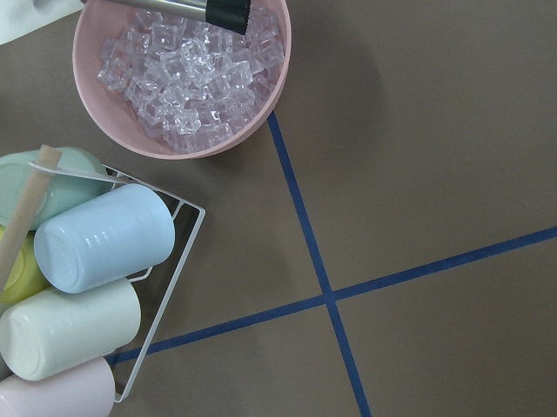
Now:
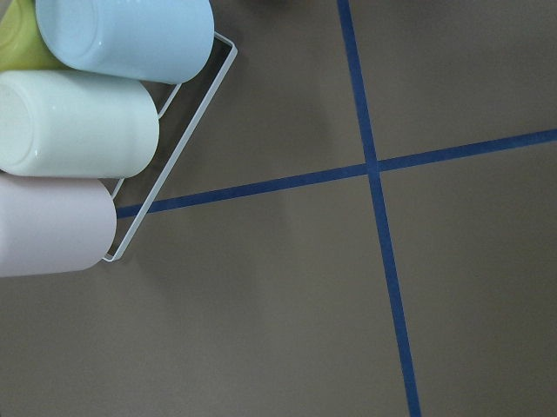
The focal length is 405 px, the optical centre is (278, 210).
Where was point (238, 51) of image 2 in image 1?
[205, 212]
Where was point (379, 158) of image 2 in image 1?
[333, 289]
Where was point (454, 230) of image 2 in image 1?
[407, 346]
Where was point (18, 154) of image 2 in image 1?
[30, 367]
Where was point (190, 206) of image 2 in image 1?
[180, 345]
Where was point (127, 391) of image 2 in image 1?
out of view
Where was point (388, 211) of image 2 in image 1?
[348, 334]
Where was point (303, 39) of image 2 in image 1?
[257, 196]
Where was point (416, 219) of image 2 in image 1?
[372, 339]
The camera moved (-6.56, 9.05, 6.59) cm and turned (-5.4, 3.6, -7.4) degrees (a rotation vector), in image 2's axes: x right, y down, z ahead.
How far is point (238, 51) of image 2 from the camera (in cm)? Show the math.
Match in image 1: (205, 212)
Lens distortion: small
With the camera's turn undone = (205, 212) rotated by (5.4, -3.6, 7.4) degrees = (181, 162)
Parallax in y = 162 - 51 = 111 px
Pixels from centre = 162 - 210 = -48 px
Depth = (focal length · move down - pixels from centre · move ahead) / parallax = (405 · 9.05 - (-48) · 6.59) / 111 = (3665.25 - (-316.32)) / 111 = 3981.57 / 111 = 35.9 cm
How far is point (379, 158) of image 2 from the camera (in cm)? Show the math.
Match in image 1: (333, 289)
Lens distortion: small
With the camera's turn undone = (333, 289) rotated by (5.4, -3.6, 7.4) degrees = (299, 254)
Parallax in y = 254 - 158 = 96 px
Pixels from centre = 254 - 210 = 44 px
Depth = (focal length · move down - pixels from centre · move ahead) / parallax = (405 · 9.05 - 44 · 6.59) / 96 = (3665.25 - 289.96) / 96 = 3375.29 / 96 = 35.2 cm
